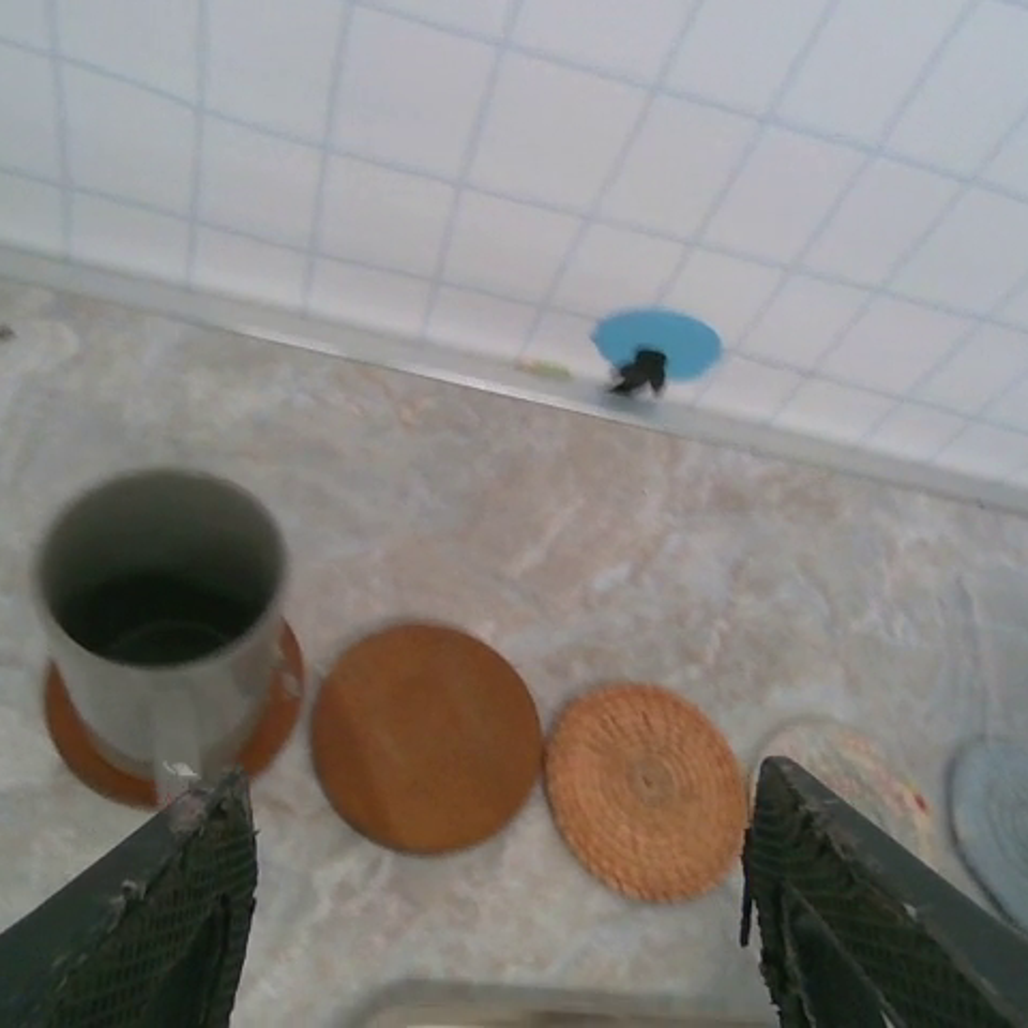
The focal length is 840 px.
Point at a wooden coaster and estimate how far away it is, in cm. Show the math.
Pixel: (422, 718)
Edge pixels: (311, 738), (540, 738)
Span in pixels = 540 - 311 = 229 px
True span ≈ 10.8 cm
Distance from the camera = focal length · true span / span in pixels = 840 · 10.8 / 229 = 39.6 cm
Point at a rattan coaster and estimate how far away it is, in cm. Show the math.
Pixel: (643, 772)
Edge pixels: (646, 686), (646, 900)
Span in pixels = 900 - 686 = 214 px
True span ≈ 10.5 cm
Distance from the camera = focal length · true span / span in pixels = 840 · 10.5 / 214 = 41.2 cm
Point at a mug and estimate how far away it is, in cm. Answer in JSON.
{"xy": [161, 566], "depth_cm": 32.8}
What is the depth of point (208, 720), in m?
0.295
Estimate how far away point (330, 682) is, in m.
0.390
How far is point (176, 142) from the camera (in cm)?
46.4
